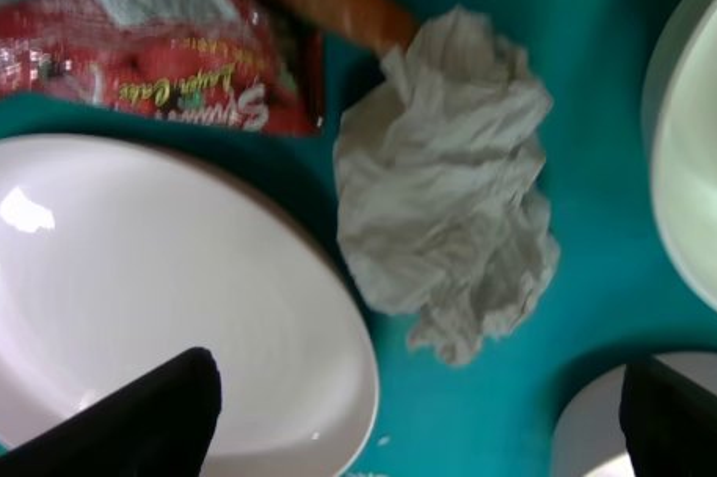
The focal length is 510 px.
Query: To get the red snack wrapper centred in the shot as soon as possible, should the camera turn right or left?
Result: left
Query: Hand placement for shoving the red snack wrapper away from the gripper: right or left side of it, from the camera's view?
Result: right
